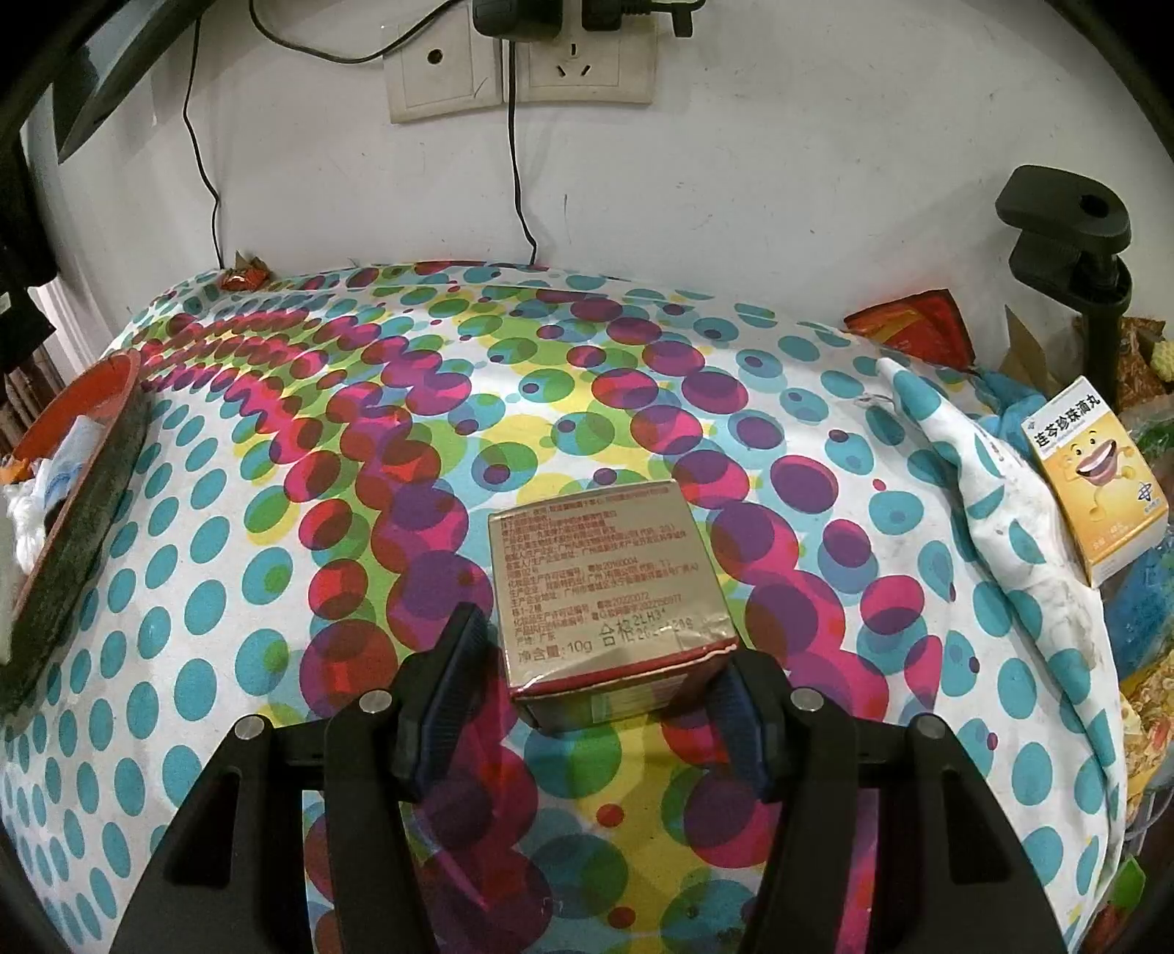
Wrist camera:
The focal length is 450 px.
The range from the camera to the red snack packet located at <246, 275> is 30.4 cm.
